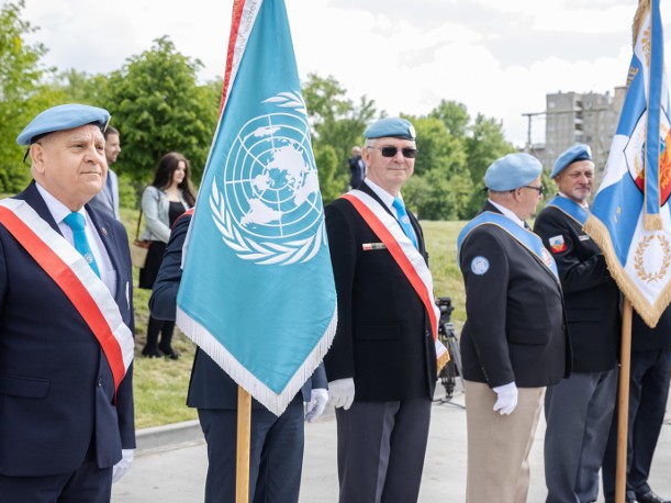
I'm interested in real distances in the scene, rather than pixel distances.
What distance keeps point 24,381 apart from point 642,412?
4.83 m

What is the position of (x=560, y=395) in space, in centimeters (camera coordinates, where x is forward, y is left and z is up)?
(593, -135, -87)

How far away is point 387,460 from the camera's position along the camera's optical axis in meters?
4.66

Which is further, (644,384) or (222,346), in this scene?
(644,384)

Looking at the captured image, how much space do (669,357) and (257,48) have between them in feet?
13.1

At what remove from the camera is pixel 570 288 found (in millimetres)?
5967

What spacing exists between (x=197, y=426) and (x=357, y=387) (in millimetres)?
3872

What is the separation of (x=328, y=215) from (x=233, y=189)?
1034 mm

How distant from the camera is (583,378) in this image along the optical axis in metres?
5.93

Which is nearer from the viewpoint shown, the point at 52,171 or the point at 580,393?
the point at 52,171

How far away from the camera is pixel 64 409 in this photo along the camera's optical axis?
3.03 m

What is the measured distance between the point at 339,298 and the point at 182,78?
16.9m

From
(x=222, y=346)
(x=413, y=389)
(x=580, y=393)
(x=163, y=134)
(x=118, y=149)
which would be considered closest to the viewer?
(x=222, y=346)

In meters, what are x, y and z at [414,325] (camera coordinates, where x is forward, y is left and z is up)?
(4.69, -0.37, -0.35)

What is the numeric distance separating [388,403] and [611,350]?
2.02 metres

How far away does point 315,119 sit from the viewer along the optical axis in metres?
67.9

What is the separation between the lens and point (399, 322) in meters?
4.65

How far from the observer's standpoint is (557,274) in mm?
5423

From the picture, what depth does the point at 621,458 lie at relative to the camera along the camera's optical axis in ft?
19.4

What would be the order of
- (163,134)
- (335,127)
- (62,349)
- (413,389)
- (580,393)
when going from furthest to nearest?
(335,127) > (163,134) > (580,393) > (413,389) > (62,349)

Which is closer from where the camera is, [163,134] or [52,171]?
[52,171]

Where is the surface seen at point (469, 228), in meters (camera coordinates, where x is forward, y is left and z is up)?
(5.18, -0.70, 0.12)

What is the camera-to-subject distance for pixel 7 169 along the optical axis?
121 ft
